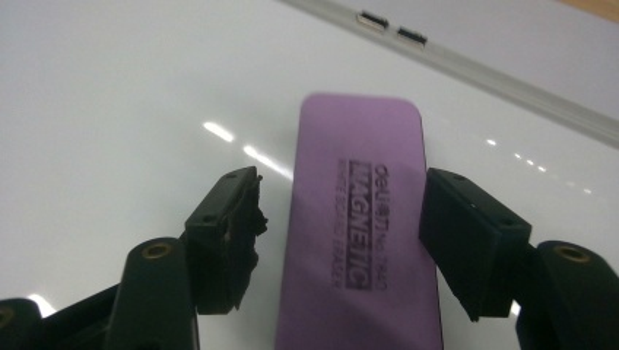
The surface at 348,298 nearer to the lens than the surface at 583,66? yes
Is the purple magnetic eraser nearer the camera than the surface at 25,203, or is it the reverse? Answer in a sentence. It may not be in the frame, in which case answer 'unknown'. Depth-wise, of the purple magnetic eraser and the surface at 25,203, the nearer is the purple magnetic eraser.
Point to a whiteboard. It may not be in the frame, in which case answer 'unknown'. 110,110
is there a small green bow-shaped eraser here no
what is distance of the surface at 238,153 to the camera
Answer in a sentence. The surface at 238,153 has a depth from the camera of 15.3 centimeters.
